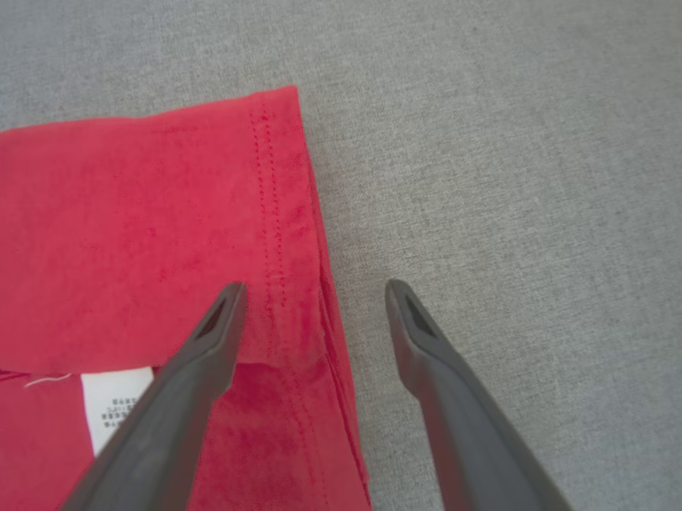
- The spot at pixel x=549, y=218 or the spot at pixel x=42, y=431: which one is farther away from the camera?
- The spot at pixel x=549, y=218.
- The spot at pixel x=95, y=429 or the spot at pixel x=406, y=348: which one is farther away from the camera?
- The spot at pixel x=95, y=429.
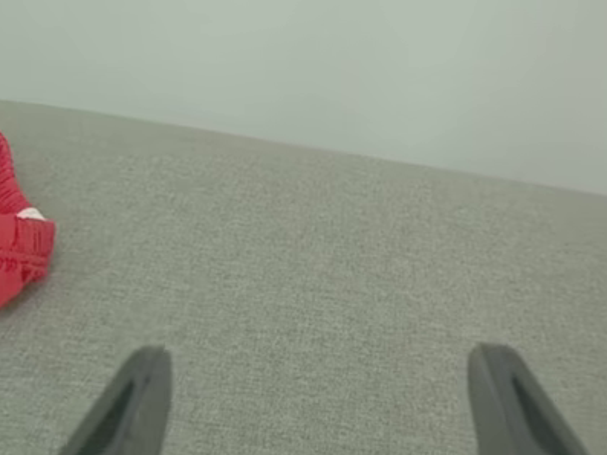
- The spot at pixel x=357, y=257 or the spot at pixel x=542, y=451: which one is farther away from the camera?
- The spot at pixel x=357, y=257.
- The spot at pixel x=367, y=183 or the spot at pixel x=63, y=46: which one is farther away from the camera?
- The spot at pixel x=63, y=46.
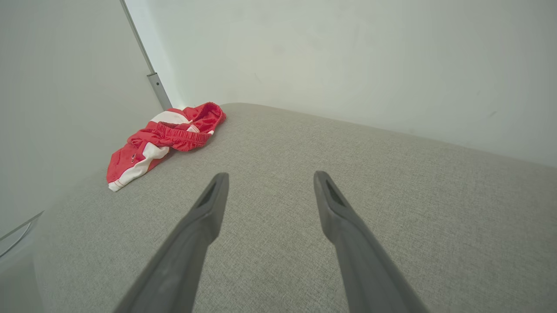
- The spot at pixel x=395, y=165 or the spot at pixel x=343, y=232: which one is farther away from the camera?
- The spot at pixel x=395, y=165.
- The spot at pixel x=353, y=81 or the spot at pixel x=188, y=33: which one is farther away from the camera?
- The spot at pixel x=188, y=33.
